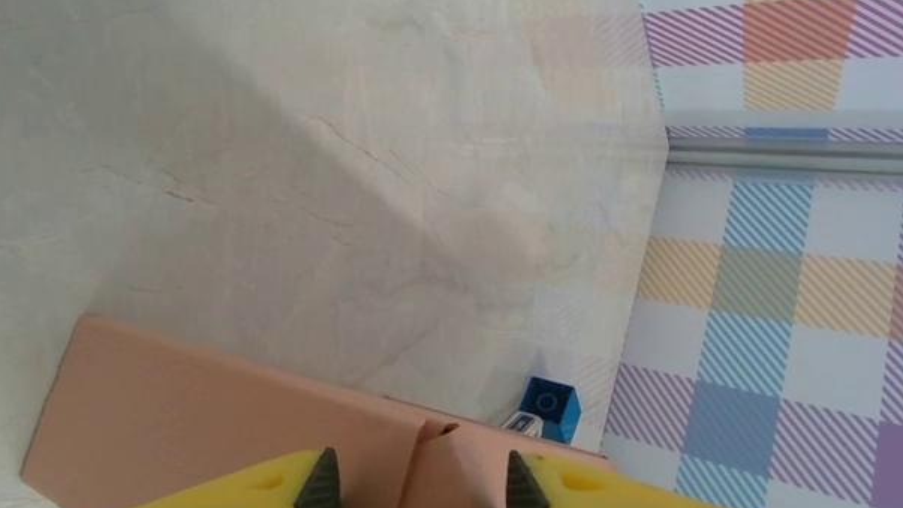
The gripper's remaining advance to be level with the blue block seen at x=553, y=400 is 25.9 cm.
Relative to the jaws, the side-to-side position of the blue block seen at x=553, y=400 is 9.6 cm right.
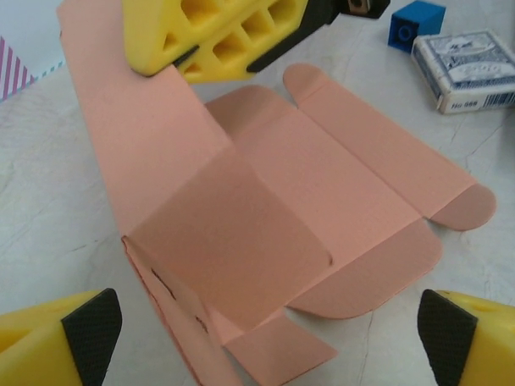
The gripper's remaining advance to be level with the small printed box seen at x=471, y=72 is 20.2 cm.
Relative to the jaws, the side-to-side position of the small printed box seen at x=471, y=72 is 16.0 cm right.
